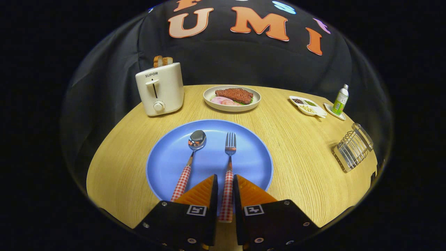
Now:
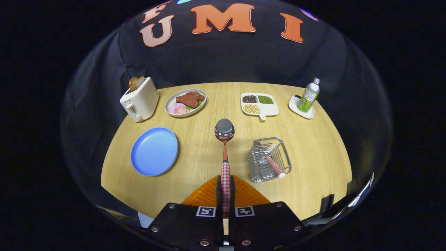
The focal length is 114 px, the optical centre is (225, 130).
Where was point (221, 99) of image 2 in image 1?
[270, 100]
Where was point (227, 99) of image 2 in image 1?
[275, 100]
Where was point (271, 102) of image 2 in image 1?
[315, 105]
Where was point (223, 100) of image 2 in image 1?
[273, 100]
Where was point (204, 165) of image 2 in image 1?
[304, 170]
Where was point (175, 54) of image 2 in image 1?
[205, 50]
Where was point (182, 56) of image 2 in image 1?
[213, 53]
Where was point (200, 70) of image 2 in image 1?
[231, 71]
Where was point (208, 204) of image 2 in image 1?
on the gripper
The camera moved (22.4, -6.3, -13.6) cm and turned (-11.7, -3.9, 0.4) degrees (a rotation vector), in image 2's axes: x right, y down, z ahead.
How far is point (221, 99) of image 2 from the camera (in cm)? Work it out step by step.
Match in image 1: (270, 100)
Lens distortion: too large to triangulate
Depth by eye ~ 50.5 cm
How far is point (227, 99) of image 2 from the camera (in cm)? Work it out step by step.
Match in image 1: (275, 100)
Lens distortion: too large to triangulate
Depth by eye ~ 50.4 cm
